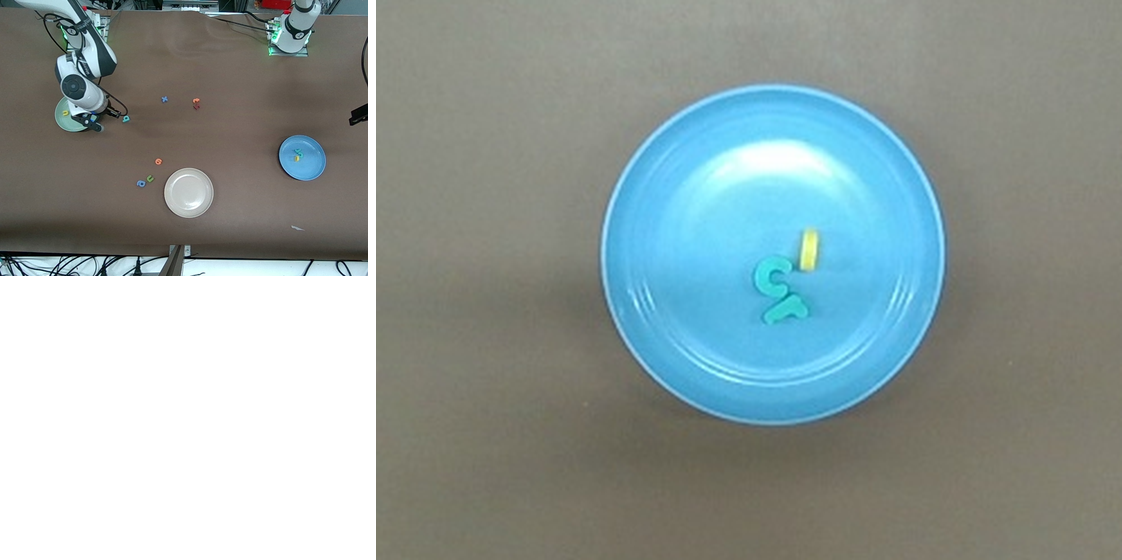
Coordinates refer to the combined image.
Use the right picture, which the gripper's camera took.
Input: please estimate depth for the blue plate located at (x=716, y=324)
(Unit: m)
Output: Its depth is about 0.523 m.
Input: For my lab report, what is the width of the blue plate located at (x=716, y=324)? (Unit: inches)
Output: About 7.8 in.
